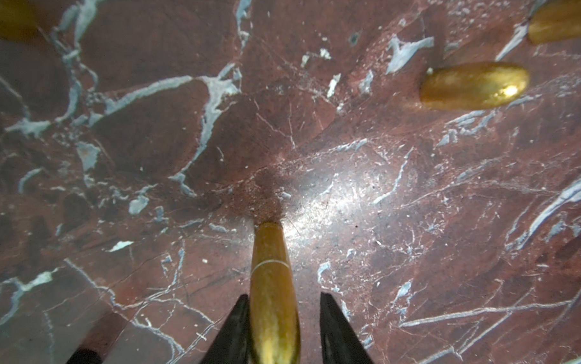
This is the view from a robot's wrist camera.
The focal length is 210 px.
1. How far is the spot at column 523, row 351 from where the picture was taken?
Around 19.5 centimetres.
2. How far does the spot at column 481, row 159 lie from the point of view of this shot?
13.1 centimetres.
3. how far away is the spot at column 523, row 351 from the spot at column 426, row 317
The distance is about 11.3 centimetres.
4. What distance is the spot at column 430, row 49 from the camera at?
Maybe 10.9 centimetres.
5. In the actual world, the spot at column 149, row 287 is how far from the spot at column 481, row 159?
About 21.5 centimetres apart.
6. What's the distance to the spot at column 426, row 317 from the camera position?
It's about 16.8 centimetres away.
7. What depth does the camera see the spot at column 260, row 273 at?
9.0 centimetres.
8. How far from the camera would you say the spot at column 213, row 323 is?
Roughly 14.6 centimetres from the viewpoint.
